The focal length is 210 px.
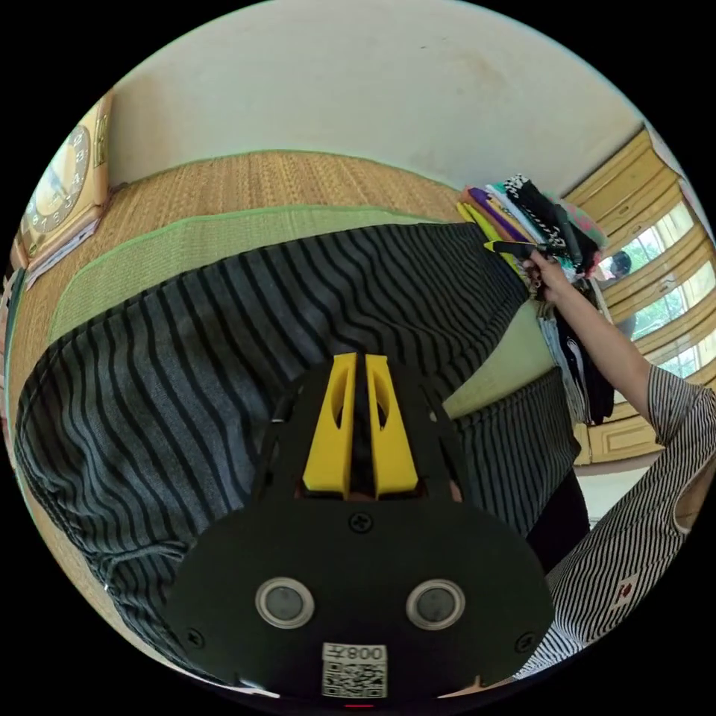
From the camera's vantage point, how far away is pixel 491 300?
47.2cm

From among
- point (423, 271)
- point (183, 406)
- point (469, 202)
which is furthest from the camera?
point (469, 202)

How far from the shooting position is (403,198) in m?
0.518

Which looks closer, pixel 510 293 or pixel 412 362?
pixel 412 362

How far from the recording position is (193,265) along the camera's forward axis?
259 millimetres

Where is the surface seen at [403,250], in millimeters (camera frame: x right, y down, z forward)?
(91, -234, 391)

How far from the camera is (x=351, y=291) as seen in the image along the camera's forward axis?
1.015ft

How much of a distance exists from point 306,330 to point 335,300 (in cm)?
6.6

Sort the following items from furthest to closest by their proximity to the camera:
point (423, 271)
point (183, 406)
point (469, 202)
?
1. point (469, 202)
2. point (423, 271)
3. point (183, 406)

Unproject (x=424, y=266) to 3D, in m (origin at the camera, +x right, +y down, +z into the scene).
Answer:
(0.137, -0.205, 0.403)

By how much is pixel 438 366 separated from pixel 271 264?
0.304 metres

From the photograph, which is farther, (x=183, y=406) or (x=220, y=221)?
(x=220, y=221)

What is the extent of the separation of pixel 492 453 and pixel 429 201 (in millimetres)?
778

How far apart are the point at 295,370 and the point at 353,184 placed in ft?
1.783

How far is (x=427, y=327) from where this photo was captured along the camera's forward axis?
345mm

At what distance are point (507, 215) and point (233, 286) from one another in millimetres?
866

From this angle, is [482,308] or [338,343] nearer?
[338,343]

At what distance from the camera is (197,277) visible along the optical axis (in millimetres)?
228

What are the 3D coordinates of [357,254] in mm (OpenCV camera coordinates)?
(-4, -192, 341)

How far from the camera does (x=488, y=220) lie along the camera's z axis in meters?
0.597

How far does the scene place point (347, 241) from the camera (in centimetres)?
34.3

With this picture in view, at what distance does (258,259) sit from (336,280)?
4.91 inches

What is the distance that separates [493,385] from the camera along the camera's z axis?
395mm
